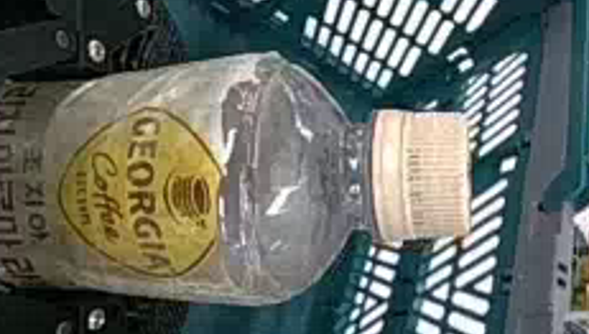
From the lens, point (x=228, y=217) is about 0.127 meters away.
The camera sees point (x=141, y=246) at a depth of 0.137 meters.
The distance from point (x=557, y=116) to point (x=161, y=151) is 0.267 meters.
